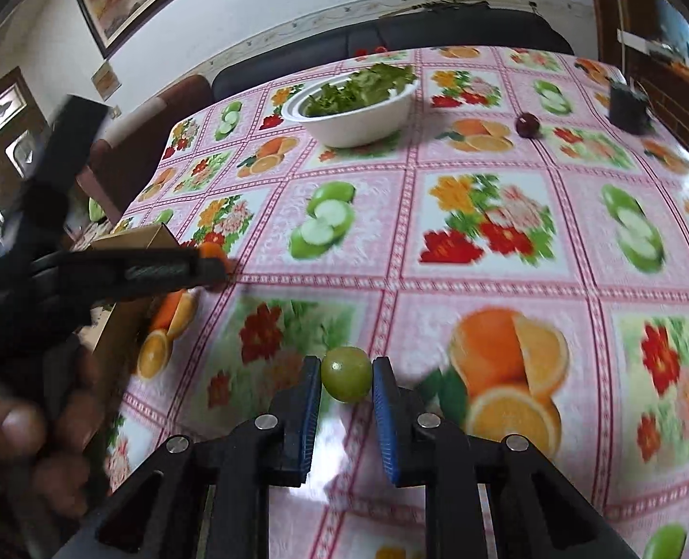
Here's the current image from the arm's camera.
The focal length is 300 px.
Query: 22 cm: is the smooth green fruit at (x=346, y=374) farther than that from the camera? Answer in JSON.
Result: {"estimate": false}
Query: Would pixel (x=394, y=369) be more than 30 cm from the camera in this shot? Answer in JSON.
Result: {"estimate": false}
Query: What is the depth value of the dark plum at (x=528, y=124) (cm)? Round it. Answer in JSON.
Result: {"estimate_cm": 22}
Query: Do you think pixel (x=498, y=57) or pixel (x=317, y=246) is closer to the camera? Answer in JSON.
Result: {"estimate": "pixel (x=317, y=246)"}
